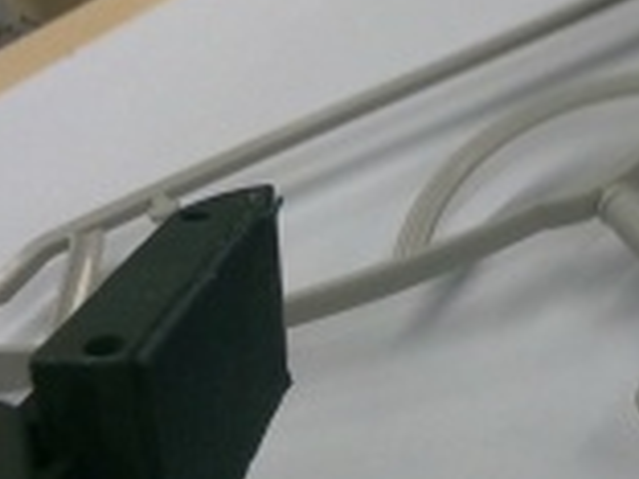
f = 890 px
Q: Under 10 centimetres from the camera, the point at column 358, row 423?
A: no
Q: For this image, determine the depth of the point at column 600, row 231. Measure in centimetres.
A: approximately 26.1 centimetres
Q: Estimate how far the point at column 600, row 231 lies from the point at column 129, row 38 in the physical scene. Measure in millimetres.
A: approximately 274 millimetres
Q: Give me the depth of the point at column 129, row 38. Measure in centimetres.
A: approximately 45.0 centimetres
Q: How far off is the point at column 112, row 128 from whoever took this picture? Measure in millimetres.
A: approximately 390 millimetres
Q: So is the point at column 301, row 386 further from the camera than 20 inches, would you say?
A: no
